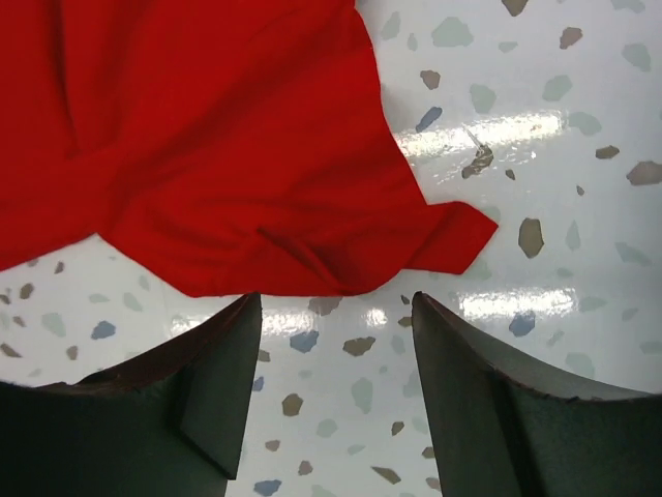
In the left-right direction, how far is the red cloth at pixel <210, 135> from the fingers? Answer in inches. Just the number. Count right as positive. -2.8
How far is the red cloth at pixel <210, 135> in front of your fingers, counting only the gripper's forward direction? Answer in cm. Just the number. 11.2
